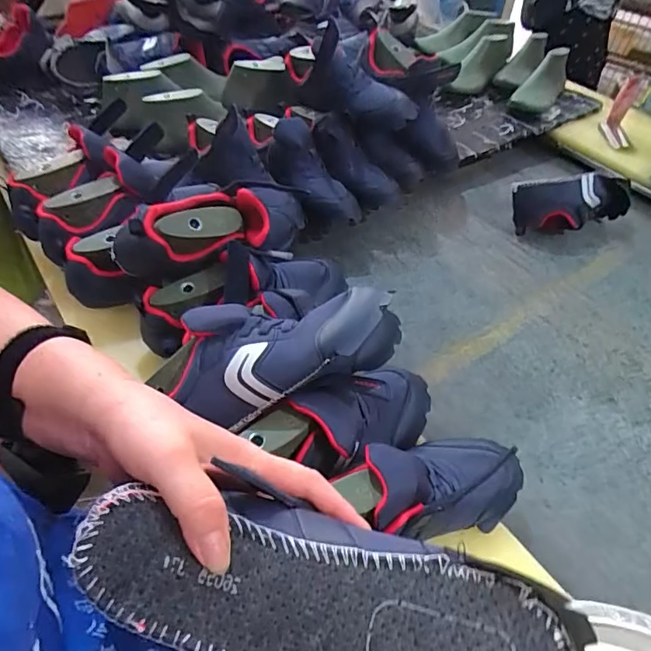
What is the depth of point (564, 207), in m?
0.823
